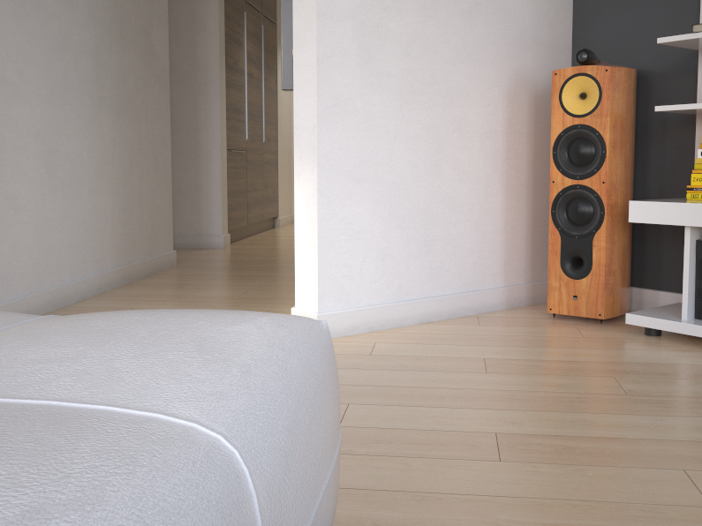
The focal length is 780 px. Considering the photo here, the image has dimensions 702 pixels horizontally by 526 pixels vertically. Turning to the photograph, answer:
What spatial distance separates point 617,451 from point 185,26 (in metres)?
4.94

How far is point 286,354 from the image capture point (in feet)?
3.12

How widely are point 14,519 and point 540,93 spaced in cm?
330

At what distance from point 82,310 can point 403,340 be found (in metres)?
1.49

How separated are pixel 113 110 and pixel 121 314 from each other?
3.23m

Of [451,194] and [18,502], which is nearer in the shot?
[18,502]

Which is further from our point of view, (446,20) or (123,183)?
(123,183)

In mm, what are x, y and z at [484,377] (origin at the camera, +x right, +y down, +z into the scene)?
(398, 340, 2348)

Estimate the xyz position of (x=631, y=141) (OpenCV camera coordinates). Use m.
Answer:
(1.13, -0.49, 3.13)

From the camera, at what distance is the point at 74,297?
11.9ft

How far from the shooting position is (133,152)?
4276 millimetres

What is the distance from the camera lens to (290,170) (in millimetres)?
8354

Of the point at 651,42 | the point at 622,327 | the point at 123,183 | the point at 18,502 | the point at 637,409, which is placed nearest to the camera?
the point at 18,502

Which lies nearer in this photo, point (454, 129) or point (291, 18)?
point (291, 18)

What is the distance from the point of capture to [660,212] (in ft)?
9.11

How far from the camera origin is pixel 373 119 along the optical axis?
291cm

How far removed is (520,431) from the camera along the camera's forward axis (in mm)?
1879

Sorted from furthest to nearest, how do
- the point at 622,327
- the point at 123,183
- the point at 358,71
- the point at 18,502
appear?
the point at 123,183, the point at 622,327, the point at 358,71, the point at 18,502

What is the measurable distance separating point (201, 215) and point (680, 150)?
371cm

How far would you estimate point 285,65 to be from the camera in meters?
2.90

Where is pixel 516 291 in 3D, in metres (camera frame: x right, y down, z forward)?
(0.73, 0.13, 3.47)

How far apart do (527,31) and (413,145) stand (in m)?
0.83

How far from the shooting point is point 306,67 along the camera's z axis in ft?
9.11
